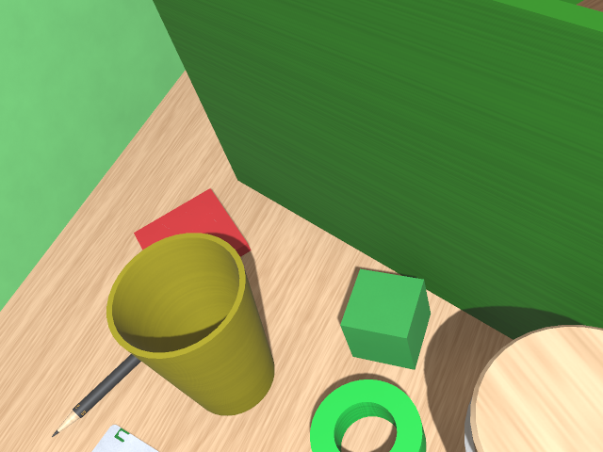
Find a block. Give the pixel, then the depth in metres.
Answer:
(386, 318), 0.379 metres

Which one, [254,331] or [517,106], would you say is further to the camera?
[254,331]

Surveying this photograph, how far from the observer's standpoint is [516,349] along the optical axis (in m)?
0.272

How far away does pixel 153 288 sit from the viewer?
38.5 cm

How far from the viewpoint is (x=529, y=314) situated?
360mm

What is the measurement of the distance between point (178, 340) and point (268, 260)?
0.087 m

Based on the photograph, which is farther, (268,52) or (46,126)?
(46,126)

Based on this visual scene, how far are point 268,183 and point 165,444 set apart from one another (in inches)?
6.96

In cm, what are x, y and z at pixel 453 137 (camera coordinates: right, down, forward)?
(6.2, -3.6, 29.6)

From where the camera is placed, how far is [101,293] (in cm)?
48.5

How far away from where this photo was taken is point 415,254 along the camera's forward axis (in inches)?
15.84

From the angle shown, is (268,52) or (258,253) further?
(258,253)

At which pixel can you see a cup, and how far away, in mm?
(185, 312), 407 mm

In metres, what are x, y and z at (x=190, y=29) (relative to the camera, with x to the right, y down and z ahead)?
(-0.060, -0.107, 0.393)

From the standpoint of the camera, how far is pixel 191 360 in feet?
1.103

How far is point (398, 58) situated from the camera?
0.284 metres

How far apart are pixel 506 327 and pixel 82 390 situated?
254 millimetres

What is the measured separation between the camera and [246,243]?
1.541ft

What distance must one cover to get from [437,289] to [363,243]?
0.180ft
